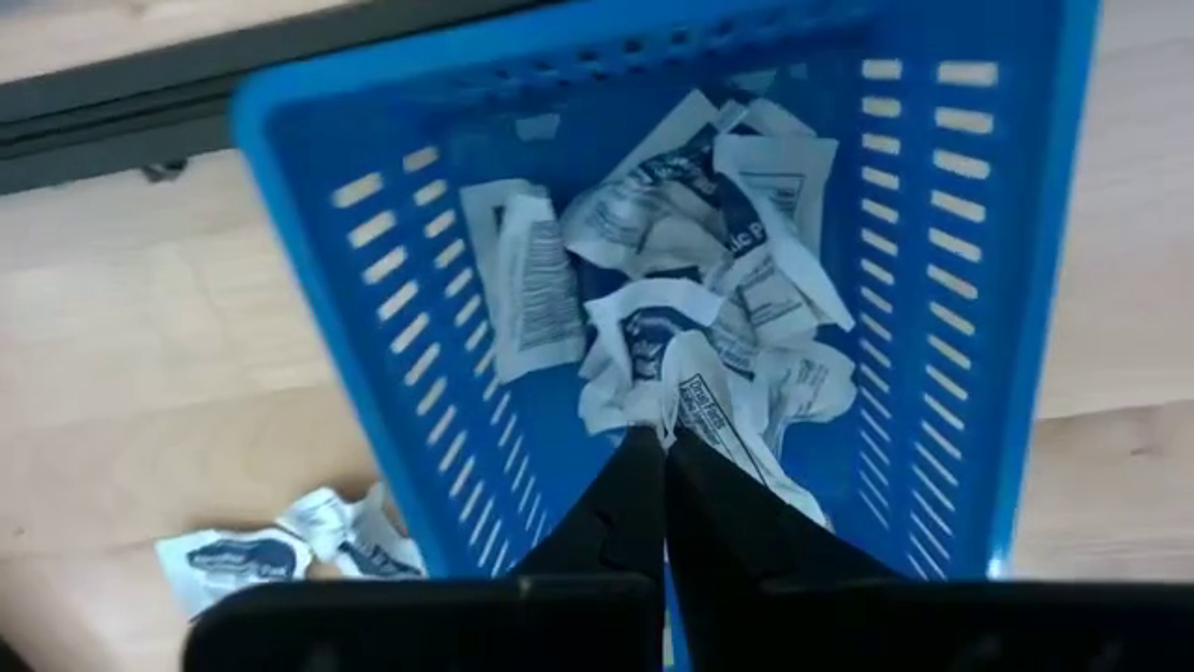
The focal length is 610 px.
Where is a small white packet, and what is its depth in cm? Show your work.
Location: (536, 305)
Edge pixels: (496, 288), (574, 281)
Size in the image = sqrt((574 - 496)**2 + (288 - 281)**2) = 78 px
Physical size ~ 1.8 cm
Distance from the camera = focal length * physical size / size in the image = 610 * 1.8 / 78 = 14.1 cm
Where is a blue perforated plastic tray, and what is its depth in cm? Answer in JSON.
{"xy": [939, 83], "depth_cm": 10.0}
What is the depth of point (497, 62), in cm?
7.9
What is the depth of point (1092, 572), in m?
0.194
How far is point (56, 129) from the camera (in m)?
0.119
